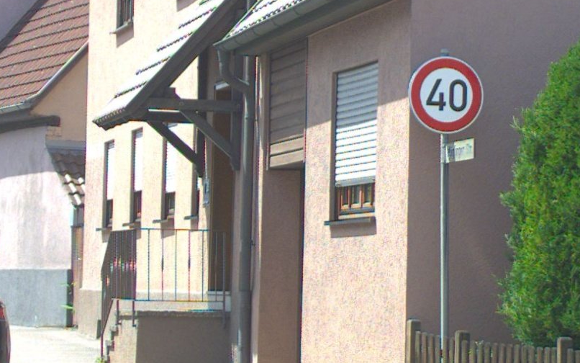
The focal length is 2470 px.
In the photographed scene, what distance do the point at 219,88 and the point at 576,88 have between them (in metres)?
9.58

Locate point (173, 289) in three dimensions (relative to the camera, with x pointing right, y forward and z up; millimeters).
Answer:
(-1436, 30189, -1309)

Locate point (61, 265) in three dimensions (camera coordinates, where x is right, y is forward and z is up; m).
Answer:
(-3.72, 40.15, -1.36)

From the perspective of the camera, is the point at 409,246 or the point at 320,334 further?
the point at 320,334

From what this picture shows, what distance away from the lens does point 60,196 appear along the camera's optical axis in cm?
4042

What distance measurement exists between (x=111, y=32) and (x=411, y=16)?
21.8 meters

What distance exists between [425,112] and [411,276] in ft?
4.97

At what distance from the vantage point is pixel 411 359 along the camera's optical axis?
781 inches

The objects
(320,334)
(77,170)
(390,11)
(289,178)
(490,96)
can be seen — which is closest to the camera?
(490,96)

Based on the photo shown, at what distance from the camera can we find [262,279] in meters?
24.8

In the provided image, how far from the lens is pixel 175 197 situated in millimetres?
30358

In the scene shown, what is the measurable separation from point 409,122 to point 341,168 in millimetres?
2286

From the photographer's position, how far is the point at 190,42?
29.7 metres

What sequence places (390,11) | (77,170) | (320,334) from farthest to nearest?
(77,170) → (320,334) → (390,11)

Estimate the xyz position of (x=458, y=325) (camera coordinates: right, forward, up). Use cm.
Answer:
(133, 1947, -113)

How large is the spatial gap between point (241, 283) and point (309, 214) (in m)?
2.27

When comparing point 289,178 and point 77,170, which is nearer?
point 289,178

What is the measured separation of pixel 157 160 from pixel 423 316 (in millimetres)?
13146

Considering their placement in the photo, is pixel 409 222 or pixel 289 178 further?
pixel 289 178

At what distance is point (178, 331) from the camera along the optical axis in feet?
82.8

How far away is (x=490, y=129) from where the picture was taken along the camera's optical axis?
19.2 meters

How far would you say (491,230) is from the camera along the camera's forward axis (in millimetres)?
19630

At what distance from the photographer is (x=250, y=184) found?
26.5 meters
